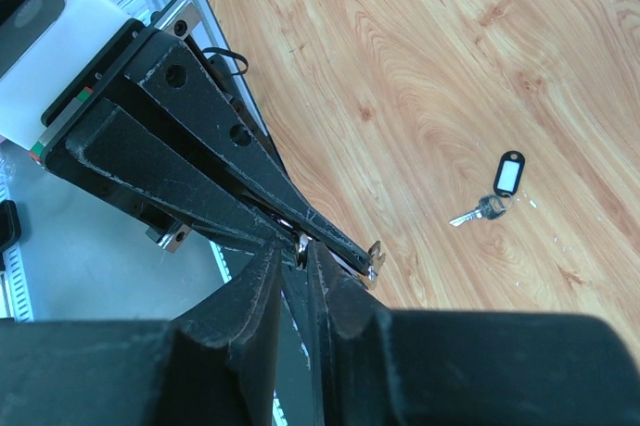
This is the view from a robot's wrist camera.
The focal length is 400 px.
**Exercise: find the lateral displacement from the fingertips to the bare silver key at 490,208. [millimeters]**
202 mm to the right

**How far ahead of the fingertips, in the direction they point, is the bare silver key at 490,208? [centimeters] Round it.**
~17 cm

